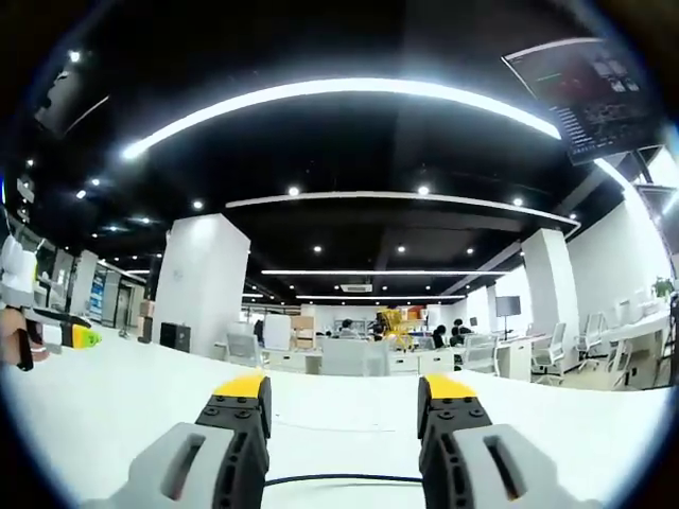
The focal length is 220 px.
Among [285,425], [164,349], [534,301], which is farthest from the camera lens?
[534,301]

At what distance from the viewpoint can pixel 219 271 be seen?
282.5 cm

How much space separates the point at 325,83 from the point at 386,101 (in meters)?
0.804

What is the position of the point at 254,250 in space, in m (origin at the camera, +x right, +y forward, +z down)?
(-2.050, 4.881, -0.446)

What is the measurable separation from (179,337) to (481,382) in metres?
2.757

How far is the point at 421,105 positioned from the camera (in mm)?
1648

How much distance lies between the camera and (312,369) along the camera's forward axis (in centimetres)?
231.0

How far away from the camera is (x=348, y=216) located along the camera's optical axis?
3542 mm

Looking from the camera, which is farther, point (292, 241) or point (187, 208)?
point (292, 241)

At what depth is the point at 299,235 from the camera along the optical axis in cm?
426.9

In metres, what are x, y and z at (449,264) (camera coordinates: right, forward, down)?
(2.650, 5.164, -0.139)

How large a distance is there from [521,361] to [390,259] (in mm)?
3623

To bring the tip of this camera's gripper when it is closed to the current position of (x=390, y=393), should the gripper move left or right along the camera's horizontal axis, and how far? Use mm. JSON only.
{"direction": "right", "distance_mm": 134}

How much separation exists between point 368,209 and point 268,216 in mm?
1655

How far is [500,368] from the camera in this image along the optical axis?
81.05 inches

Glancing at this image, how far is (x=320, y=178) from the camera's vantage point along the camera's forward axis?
280.6cm

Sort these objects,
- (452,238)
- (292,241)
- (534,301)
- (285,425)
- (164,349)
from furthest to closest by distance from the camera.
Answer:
(292,241) > (452,238) > (534,301) > (164,349) > (285,425)

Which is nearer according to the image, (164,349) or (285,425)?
(285,425)

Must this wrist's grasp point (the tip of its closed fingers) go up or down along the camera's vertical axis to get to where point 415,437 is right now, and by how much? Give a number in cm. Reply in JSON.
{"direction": "down", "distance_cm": 22.2}

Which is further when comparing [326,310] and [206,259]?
[326,310]

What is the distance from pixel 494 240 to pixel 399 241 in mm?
2137

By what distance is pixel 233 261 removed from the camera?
322.8 centimetres

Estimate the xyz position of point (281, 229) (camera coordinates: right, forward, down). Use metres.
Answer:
(-1.147, 4.043, -0.759)

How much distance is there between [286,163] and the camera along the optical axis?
2.529 meters

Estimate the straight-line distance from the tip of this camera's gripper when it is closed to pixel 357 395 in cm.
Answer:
56.7

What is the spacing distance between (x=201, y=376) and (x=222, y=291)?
2637 millimetres

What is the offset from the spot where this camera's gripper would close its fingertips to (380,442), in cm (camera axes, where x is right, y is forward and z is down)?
(4.8, 14.6, 21.8)
